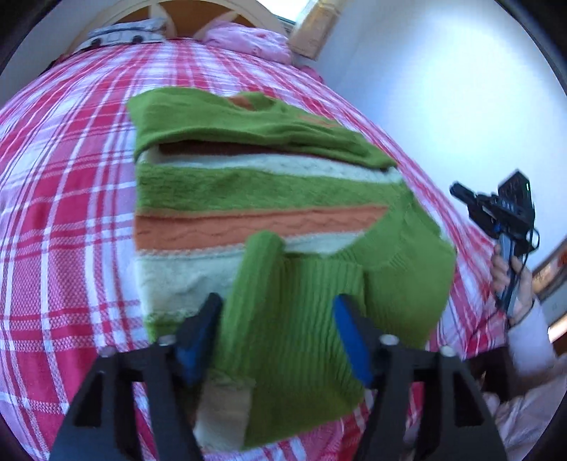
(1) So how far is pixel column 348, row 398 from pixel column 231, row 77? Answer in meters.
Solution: approx 0.622 meters
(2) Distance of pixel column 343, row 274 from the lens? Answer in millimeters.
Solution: Somewhere near 130 millimeters.
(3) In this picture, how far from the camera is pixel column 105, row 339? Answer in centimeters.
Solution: Approximately 8.0 centimeters.
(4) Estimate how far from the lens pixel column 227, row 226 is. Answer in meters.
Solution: About 0.150 meters.
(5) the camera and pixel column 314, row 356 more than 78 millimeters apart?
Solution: Yes
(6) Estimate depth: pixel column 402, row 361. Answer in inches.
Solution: That's 2.3 inches.
